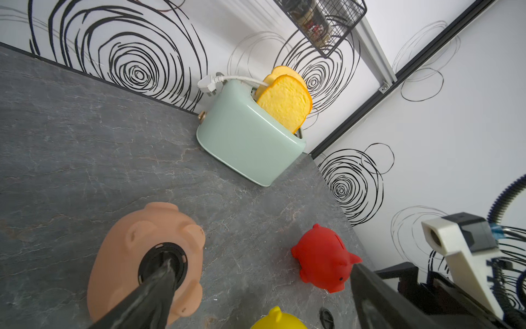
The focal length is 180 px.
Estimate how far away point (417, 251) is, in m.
0.613
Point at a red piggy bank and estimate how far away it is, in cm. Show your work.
Pixel: (326, 259)
Edge pixels: (304, 281), (342, 243)
Span in pixels = sqrt((342 - 304)^2 + (281 - 243)^2) = 54 px
Real span: about 11.4 cm
Distance = focal length * real span / span in pixels = 180 * 11.4 / 54 = 38.0 cm
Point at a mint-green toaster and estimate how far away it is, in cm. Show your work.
Pixel: (240, 134)
Edge pixels: (214, 104), (282, 172)
Span in pixels = sqrt((282 - 214)^2 + (172 - 104)^2) = 96 px
Real span: about 21.3 cm
Distance = focal length * real span / span in pixels = 180 * 21.3 / 96 = 39.9 cm
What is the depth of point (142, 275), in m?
0.163
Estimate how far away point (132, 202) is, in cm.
28.0
